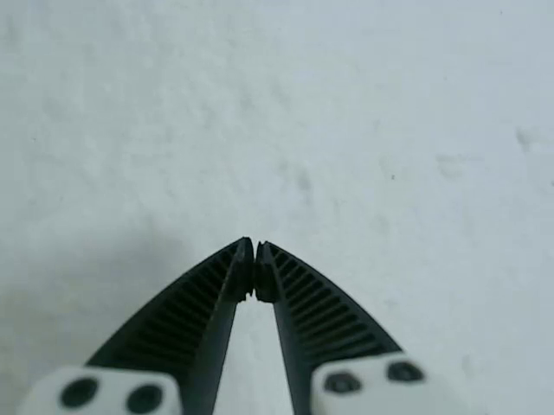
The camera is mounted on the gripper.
Operator: Check whether the distance from the camera to pixel (444,84) is below 30cm.
Robot: yes
Operator: Pixel (359,42) — depth, in cm?
Robot: Approximately 22.2cm.
Operator: please estimate depth for pixel (380,91)
Answer in cm.
Robot: Maybe 21.8cm.
Operator: Is pixel (302,349) or is pixel (451,164) the farther one from the camera?
Robot: The more distant is pixel (451,164).
Operator: Looking at this photo, would you say pixel (157,126) is nearer to the camera than pixel (23,328)?
Robot: no
